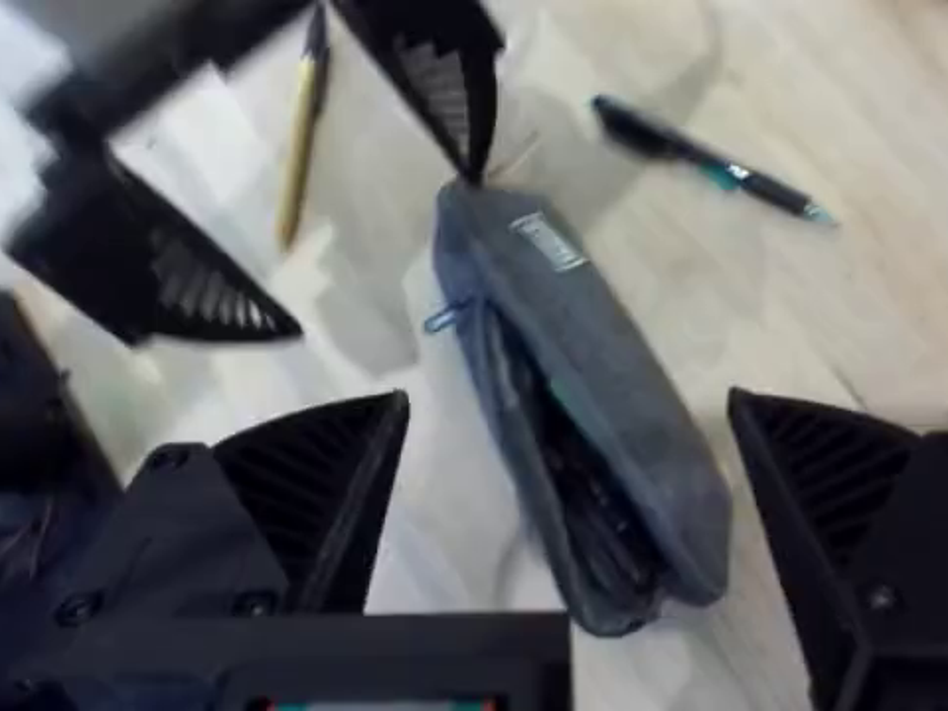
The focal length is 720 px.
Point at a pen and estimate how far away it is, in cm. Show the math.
Position in the image: (632, 129)
Edge pixels: (595, 110), (827, 225)
Size in pixels = sqrt((827 - 595)^2 + (225 - 110)^2) = 259 px
Real size ≈ 13.8 cm
Distance from the camera = focal length * real size / size in pixels = 720 * 13.8 / 259 = 38.4 cm
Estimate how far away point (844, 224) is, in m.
0.371
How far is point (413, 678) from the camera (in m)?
0.093
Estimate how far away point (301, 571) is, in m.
0.122
